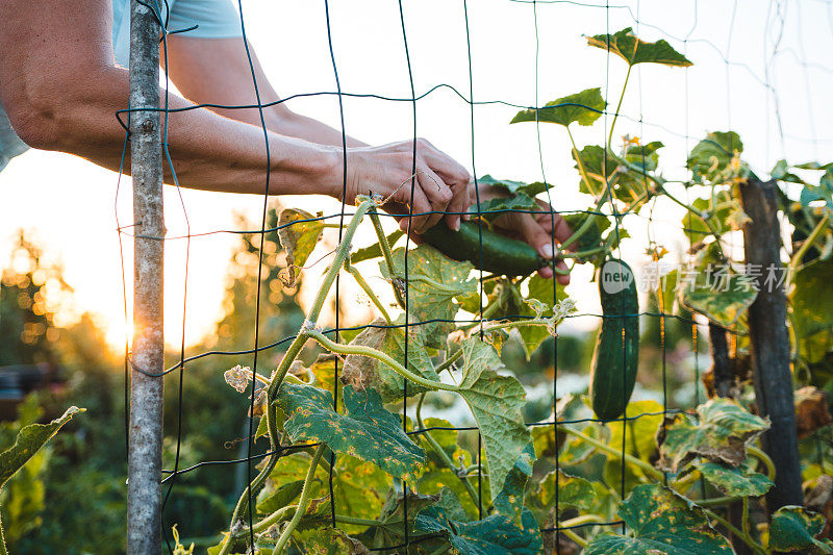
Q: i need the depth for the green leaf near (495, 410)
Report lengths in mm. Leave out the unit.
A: 722
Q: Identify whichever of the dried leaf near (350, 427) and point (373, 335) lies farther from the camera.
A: point (373, 335)
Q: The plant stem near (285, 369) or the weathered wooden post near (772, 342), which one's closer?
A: plant stem
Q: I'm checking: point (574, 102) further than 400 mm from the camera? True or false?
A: true
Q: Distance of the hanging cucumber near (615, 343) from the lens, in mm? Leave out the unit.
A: 963
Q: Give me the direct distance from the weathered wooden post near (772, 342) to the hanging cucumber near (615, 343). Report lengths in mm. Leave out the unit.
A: 217
